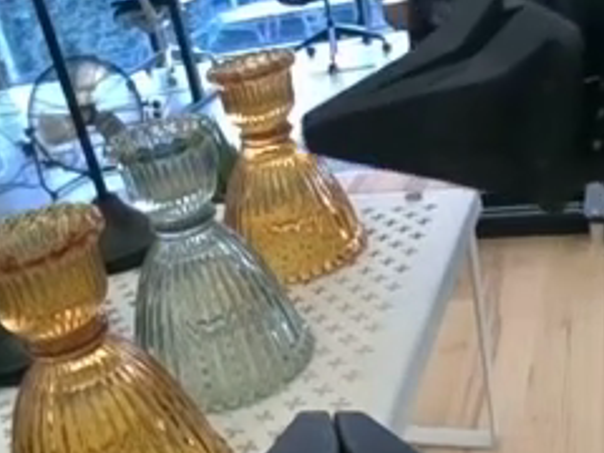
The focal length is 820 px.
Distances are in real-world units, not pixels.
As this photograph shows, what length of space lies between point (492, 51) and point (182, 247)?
120mm

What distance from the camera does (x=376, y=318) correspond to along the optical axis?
1.090 feet

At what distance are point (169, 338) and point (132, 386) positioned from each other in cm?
5.7

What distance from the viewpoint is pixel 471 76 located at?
0.245 metres

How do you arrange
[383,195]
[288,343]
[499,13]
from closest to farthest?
[499,13] → [288,343] → [383,195]

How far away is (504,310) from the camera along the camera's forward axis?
2.030ft

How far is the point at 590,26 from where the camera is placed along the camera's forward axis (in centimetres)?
25.3

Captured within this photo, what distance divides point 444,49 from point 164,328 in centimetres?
13.2

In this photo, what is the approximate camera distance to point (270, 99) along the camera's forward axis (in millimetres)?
351

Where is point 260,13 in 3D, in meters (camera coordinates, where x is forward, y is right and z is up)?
(4.652, -0.238, 1.164)

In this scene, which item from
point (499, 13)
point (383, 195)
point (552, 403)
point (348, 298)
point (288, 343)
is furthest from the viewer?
point (552, 403)

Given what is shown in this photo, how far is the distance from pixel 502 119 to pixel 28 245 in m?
0.138

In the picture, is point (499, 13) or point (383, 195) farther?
point (383, 195)

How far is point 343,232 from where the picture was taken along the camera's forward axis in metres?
0.376

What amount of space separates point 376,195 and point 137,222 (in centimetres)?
12.9

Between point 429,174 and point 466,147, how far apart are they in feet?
0.047

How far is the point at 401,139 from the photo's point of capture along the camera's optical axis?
0.249m

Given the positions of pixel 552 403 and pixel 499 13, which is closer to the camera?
pixel 499 13

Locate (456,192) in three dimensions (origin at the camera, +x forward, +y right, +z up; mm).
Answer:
(431, 79, 17)

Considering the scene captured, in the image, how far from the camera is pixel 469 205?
41.3cm

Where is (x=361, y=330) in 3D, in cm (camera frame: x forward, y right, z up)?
(32.6, 2.3, -4.2)

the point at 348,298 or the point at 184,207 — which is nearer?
the point at 184,207

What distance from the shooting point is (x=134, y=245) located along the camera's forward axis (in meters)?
0.417
